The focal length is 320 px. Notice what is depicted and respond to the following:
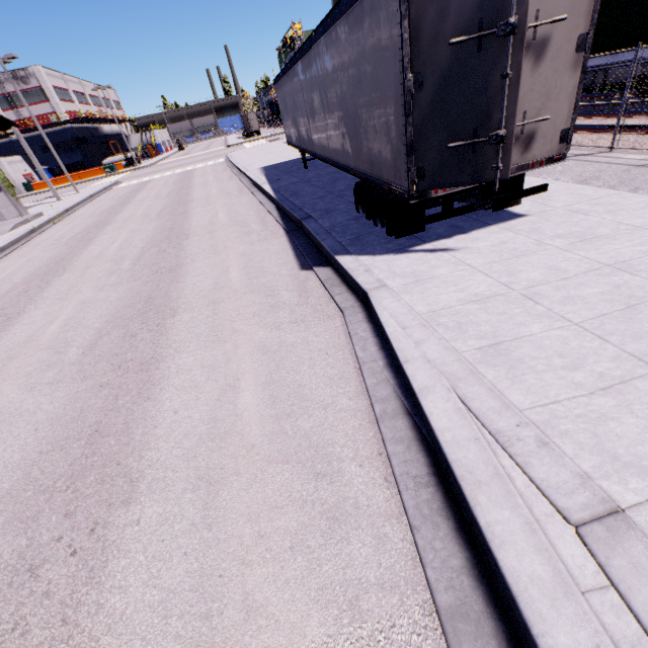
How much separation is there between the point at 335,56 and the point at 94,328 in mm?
7074

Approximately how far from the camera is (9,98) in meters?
48.2

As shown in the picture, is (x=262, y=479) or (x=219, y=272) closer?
(x=262, y=479)

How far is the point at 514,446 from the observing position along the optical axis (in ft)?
7.88

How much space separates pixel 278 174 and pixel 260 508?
50.9 feet

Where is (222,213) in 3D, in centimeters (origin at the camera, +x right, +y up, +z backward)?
(-384, 419, -1223)

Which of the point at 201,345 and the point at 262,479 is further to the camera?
the point at 201,345

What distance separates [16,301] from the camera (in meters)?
8.42

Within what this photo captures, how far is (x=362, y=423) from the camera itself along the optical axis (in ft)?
10.4

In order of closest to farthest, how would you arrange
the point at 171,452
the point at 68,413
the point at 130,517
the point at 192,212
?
1. the point at 130,517
2. the point at 171,452
3. the point at 68,413
4. the point at 192,212

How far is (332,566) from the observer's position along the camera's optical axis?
7.39 ft

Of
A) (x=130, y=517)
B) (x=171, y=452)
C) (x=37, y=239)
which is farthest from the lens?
(x=37, y=239)

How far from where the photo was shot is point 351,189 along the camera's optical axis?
10.1 m

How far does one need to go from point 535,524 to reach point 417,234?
16.8 feet

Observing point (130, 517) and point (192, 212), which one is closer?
point (130, 517)

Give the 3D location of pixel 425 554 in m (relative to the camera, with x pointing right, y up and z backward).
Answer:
(0.68, -1.53, -2.15)

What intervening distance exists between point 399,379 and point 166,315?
4.58 meters

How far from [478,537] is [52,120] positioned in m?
73.3

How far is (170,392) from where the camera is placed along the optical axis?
4160mm

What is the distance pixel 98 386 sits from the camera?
4.59 meters

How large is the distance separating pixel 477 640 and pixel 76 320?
7873mm

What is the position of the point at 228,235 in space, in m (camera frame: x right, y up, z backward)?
(-2.83, 2.62, -9.59)

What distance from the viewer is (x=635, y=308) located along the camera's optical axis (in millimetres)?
3375
